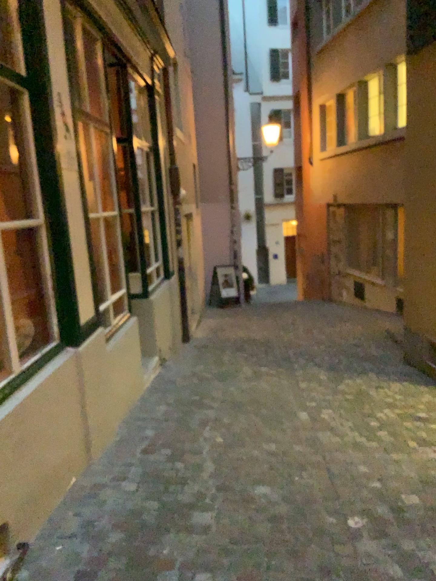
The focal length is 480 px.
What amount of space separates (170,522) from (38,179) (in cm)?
202

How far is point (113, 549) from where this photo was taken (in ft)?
7.20

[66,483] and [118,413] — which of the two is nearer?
[66,483]

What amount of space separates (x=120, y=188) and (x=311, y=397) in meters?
2.65

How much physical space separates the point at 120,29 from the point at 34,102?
2.12 meters

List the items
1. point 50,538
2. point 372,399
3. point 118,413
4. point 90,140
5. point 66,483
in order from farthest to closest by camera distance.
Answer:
1. point 372,399
2. point 118,413
3. point 90,140
4. point 66,483
5. point 50,538

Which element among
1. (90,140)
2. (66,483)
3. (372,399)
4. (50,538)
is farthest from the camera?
(372,399)

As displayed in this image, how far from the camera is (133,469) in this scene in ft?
9.85

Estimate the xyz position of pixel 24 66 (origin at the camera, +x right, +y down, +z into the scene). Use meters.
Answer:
(-1.08, -1.23, 2.74)

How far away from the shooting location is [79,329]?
3211 mm

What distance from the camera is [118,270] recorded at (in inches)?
182

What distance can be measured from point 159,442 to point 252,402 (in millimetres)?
1147

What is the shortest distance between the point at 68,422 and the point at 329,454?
1.70m

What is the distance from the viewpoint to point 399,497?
2650 millimetres

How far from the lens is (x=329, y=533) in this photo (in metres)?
2.33

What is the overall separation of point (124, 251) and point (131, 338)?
869 mm

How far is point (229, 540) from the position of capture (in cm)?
226

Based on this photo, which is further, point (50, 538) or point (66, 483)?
point (66, 483)

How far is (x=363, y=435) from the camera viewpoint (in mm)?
3523

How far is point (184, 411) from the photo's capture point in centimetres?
410

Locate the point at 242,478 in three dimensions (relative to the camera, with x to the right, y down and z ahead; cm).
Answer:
(15, 116, 289)

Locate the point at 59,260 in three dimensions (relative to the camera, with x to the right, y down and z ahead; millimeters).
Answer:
(-972, -142, 2982)
